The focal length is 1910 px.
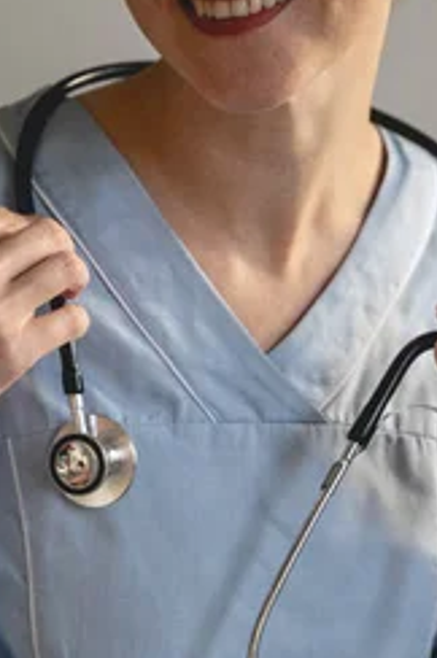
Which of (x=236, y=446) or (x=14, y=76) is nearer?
(x=236, y=446)

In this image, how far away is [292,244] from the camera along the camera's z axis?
50.0 inches

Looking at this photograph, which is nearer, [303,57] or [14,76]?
[303,57]

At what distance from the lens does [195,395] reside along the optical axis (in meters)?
1.19

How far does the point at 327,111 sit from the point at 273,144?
0.04 meters

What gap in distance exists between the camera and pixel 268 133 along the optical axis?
1235mm

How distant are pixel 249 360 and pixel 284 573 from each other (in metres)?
0.16

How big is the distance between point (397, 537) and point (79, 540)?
0.21 m

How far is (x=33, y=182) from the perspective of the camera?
123 cm

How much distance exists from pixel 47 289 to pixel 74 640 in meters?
0.21

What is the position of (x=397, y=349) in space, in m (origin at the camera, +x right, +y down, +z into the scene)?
(0.12, 0.01, 1.26)

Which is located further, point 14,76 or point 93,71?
point 14,76

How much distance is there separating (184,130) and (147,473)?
0.23 m

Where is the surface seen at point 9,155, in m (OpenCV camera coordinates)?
(-0.13, -0.11, 1.23)

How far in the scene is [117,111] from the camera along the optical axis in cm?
128

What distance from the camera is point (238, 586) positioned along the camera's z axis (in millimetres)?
1169

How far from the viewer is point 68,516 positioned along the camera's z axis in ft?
3.76

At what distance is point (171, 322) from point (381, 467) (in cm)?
17

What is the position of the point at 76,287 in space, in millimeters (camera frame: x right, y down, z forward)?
(-82, -24, 1111)

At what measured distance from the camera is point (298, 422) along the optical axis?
1211mm

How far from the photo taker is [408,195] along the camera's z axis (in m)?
1.33
